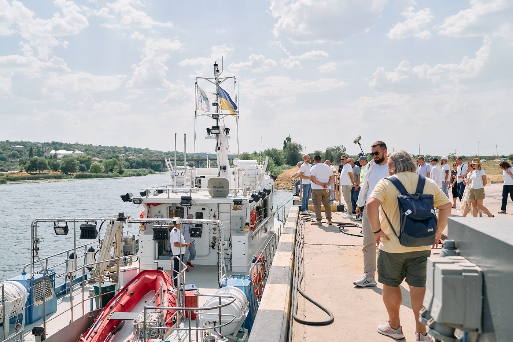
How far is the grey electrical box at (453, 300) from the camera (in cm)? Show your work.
Edge pixels: (463, 259), (463, 330)
Real span: about 33.0 cm
Apparent span = 330 - 259 = 71 px
Focal length: about 370 px
Depth = focal length * real span / apparent span = 370 * 33.0 / 71 = 172.0 cm
